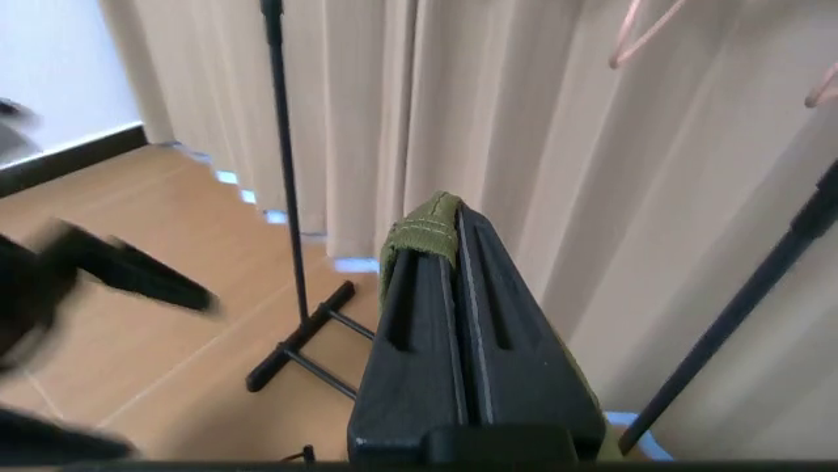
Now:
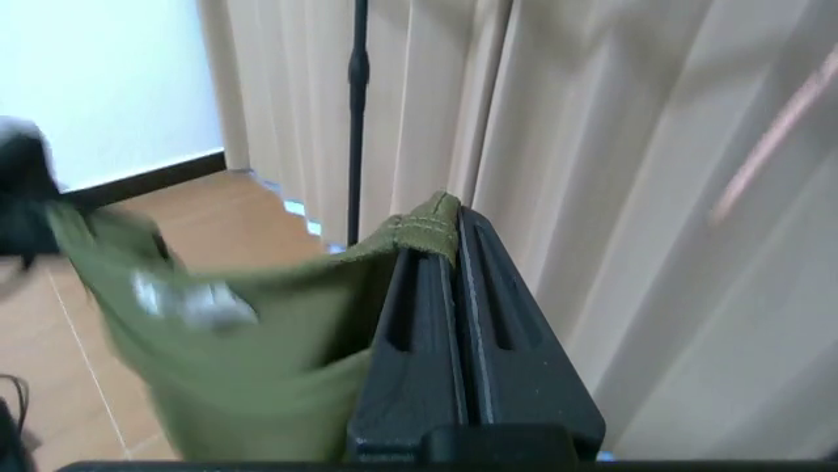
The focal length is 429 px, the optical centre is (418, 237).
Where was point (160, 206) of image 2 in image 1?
[80, 188]
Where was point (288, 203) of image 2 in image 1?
[220, 173]
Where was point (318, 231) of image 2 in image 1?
[253, 198]
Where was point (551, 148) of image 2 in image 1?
[480, 79]
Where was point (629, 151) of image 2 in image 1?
[552, 72]
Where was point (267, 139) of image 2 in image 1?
[190, 103]
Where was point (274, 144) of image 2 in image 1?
[198, 108]
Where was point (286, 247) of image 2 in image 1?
[225, 217]
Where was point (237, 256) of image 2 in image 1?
[173, 231]
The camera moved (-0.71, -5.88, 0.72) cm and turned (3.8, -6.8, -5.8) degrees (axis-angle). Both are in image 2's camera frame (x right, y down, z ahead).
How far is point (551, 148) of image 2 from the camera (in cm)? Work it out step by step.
Match in image 1: (480, 79)
Lens distortion: small
Corrected for the turn = (480, 79) rotated by (-3.8, 6.8, 5.8) degrees = (546, 116)
Shift in y = 116 - 148 = -32 px
Pixels from centre = 116 - 237 = -121 px
Depth = (focal length · move down - pixels from centre · move ahead) / shift = (429 · (-5.88) - (-121) · 0.72) / (-32) = (-2522.52 - (-87.12)) / (-32) = -2435.4 / (-32) = 76.1 cm
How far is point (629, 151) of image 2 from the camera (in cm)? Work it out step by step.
Match in image 1: (552, 72)
Lens distortion: small
Corrected for the turn = (552, 72) rotated by (-3.8, 6.8, 5.8) degrees = (622, 114)
Shift in y = 114 - 151 = -37 px
Pixels from centre = 114 - 237 = -123 px
Depth = (focal length · move down - pixels from centre · move ahead) / shift = (429 · (-5.88) - (-123) · 0.72) / (-37) = (-2522.52 - (-88.56)) / (-37) = -2433.96 / (-37) = 65.8 cm
